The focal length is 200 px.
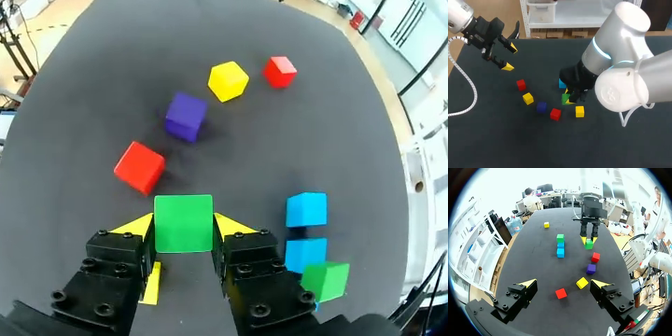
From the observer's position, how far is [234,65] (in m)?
0.197

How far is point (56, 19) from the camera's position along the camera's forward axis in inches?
41.73

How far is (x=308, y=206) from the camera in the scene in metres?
0.166

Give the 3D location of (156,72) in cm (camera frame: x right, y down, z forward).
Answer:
(-7.8, -11.2, 20.3)

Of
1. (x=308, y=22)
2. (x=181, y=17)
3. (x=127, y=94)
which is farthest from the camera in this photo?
(x=308, y=22)

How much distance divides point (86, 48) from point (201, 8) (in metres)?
0.218

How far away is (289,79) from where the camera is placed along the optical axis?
232 millimetres

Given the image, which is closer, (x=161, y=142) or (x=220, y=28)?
(x=161, y=142)

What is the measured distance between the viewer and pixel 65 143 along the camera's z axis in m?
0.151

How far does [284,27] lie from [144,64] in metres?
0.300

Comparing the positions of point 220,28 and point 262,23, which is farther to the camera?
point 262,23

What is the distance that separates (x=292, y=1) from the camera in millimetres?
2213

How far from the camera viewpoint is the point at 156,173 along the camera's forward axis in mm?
149

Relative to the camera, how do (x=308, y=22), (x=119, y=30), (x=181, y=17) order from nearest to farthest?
(x=119, y=30), (x=181, y=17), (x=308, y=22)

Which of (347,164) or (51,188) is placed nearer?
(51,188)

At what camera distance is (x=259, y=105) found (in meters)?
0.224

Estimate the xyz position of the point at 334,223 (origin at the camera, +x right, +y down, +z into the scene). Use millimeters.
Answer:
(134, 69, 204)

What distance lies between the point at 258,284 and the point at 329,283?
107 mm

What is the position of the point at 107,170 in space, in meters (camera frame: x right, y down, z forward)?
(-0.105, 0.004, 0.158)

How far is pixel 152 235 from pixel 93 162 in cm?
11.4

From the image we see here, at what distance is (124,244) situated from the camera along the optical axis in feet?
0.215

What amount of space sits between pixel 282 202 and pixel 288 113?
0.364 feet

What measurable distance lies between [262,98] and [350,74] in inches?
10.71
